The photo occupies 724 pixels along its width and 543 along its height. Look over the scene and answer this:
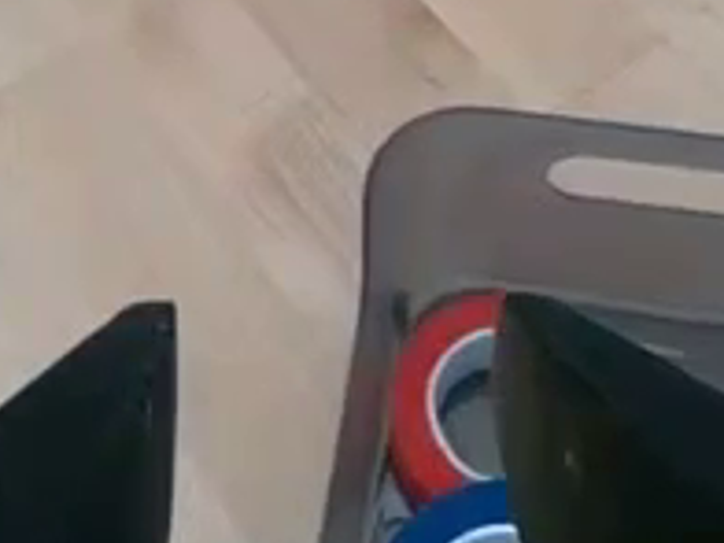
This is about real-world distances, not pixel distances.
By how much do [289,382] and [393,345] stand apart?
43mm

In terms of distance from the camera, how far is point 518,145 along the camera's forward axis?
28.1 cm

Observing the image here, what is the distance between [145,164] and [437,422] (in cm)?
12.5

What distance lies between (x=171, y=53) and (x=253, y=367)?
0.366ft

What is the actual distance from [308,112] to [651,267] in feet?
0.38

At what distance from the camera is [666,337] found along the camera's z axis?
0.34 meters

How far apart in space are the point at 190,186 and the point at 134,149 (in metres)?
0.02

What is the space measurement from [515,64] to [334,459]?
0.14 metres

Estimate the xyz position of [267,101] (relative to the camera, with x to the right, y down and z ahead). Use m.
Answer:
(-0.031, -0.054, 0.374)

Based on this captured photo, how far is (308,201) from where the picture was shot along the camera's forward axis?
36.0cm

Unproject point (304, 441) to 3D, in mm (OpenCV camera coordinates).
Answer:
(-17, 45, 330)

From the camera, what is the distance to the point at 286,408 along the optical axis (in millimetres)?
334

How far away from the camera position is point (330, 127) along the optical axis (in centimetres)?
37.0

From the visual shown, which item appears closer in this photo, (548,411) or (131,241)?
(548,411)

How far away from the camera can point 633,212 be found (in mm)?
298

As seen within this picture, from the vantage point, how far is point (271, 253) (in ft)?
1.16

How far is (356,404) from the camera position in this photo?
28.8 centimetres

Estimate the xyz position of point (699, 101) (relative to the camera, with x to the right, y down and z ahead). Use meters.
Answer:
(0.099, -0.052, 0.368)

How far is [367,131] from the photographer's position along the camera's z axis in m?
0.37
